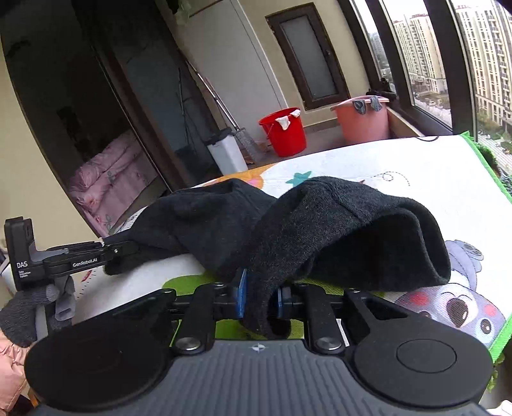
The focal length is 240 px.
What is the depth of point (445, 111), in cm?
75.1
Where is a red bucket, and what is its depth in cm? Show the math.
Pixel: (288, 142)
Endpoints: (269, 139), (302, 126)
Apparent size = √((302 - 269)² + (139 - 126)²) = 35 px
Real size ≈ 27.5 cm
Depth = focal length × real size / apparent size = 240 × 27.5 / 35 = 188.6 cm
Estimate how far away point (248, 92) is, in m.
1.945
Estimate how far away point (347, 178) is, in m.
0.307
